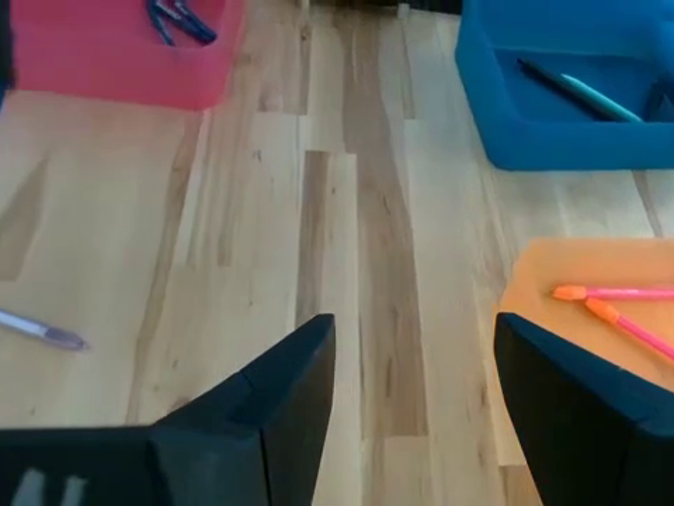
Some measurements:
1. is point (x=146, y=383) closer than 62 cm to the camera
yep
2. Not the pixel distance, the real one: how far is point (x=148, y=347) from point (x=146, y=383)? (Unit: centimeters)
approx. 2.2 cm
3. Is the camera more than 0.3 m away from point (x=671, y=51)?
yep
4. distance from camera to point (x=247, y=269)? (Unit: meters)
approx. 0.332 m
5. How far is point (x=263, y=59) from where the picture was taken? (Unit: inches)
approx. 17.4 in
